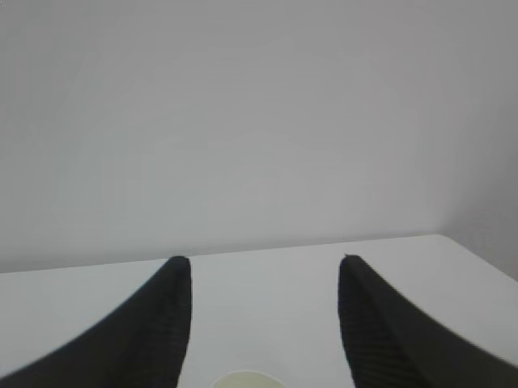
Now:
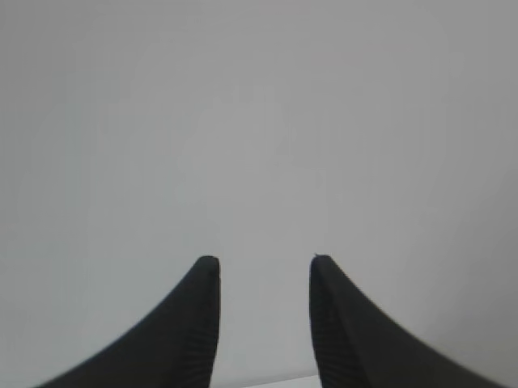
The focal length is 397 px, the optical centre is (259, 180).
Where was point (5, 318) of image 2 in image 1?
out of view
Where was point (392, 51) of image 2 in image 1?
out of view
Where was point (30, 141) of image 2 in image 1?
out of view
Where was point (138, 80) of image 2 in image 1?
out of view
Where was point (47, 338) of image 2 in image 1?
[25, 162]
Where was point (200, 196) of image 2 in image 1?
out of view
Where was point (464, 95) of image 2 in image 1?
out of view
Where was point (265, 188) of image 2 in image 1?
out of view
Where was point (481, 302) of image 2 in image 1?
out of view
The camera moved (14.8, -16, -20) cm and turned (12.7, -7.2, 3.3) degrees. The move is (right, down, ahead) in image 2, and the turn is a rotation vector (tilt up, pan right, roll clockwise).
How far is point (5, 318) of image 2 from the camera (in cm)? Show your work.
Same point in image 1: out of view, so can't triangulate
Depth ~ 61.5 cm
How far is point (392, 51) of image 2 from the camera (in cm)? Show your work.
Same point in image 1: out of view, so can't triangulate
Depth ~ 60.3 cm
